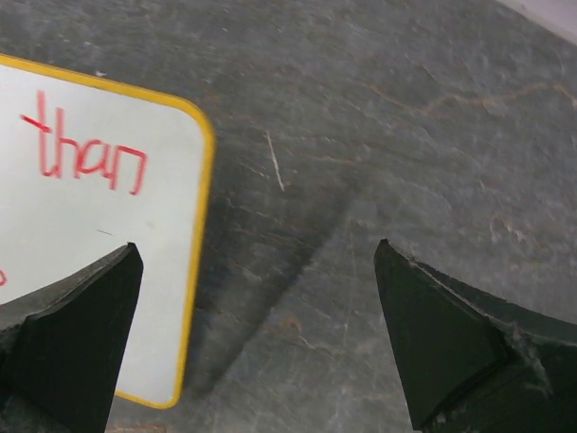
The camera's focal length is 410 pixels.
In the photo, the board at (38, 163) is found to the left of the gripper.
Along the gripper's pointing direction, the board at (38, 163) lies ahead of the fingertips by 5 inches.
